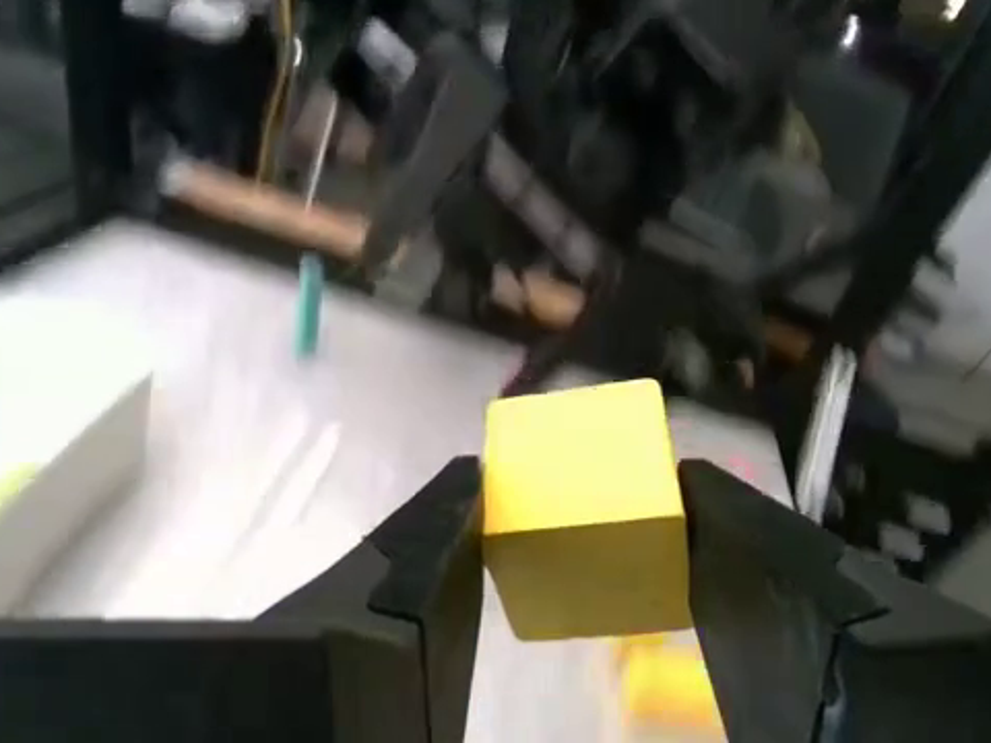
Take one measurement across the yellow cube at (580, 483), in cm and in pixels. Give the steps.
True size ~ 4.1 cm
Endpoints: (573, 389), (592, 636)
Apparent size = sqrt((592 - 573)**2 + (636 - 389)**2) = 248 px
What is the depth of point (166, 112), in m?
2.10
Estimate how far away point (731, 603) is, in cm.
8.2
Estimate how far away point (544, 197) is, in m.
0.23
